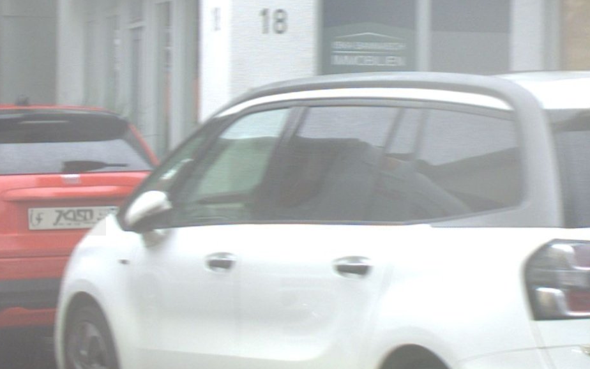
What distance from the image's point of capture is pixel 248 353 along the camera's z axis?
8.47 meters

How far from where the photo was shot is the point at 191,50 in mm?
19270

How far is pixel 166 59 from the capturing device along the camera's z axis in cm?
2035

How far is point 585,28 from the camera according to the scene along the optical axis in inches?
535

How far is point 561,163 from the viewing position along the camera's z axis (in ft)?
22.9

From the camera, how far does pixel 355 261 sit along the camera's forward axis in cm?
774

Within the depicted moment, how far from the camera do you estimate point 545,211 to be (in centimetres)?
691

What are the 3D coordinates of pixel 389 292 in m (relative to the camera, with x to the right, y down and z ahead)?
(0.32, 0.37, 7.53)

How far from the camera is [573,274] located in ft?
22.3

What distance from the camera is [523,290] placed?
6.91 m
